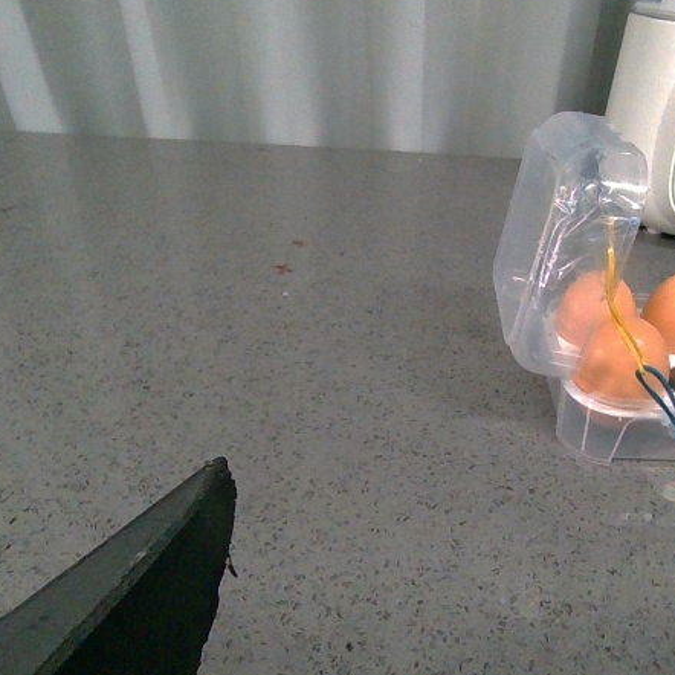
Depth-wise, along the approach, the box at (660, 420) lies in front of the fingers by 13 cm.
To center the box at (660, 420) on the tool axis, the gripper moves 9 cm to the right and 9 cm down.
